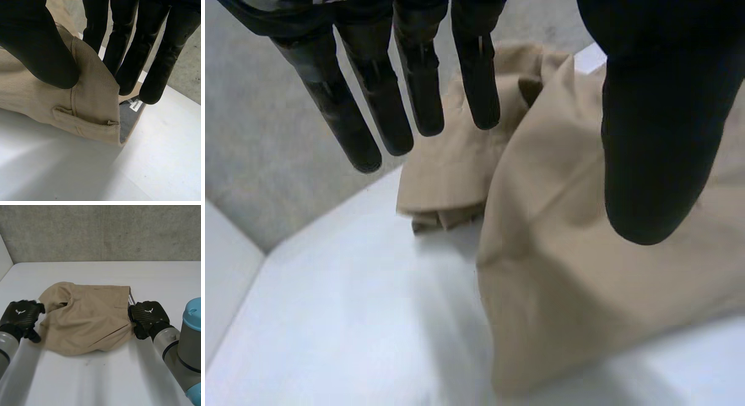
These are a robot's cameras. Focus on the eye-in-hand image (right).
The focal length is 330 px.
From where this photo was taken, how far away is point (312, 197)? Answer in centimeters. A rough figure will do. Return JSON.
=> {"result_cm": 69}
What is the distance between the camera and point (360, 174)? Answer in centimeters. A rough figure will do. Return JSON.
=> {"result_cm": 71}
From this vantage point, how far off is point (532, 36)? Answer in centimeters. A rough figure will do. Return JSON.
=> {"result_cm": 73}
What distance is there between point (225, 192) and point (312, 197)? Answer in centimeters. A rough figure will do. Return JSON.
=> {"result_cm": 15}
does the camera sit more than 100 cm from point (234, 210)
Return JSON.
=> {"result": false}
Tell me how far into the scene point (225, 192) sits, measured from the camera. Answer in centimeters. A rough figure will do. Return JSON.
=> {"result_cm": 64}
Could you check if point (247, 139) is closer to the camera than 31 cm? Return JSON.
=> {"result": false}
Depth to point (322, 256), please. Answer in centimeters. A rough figure will do. Return JSON.
=> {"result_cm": 55}
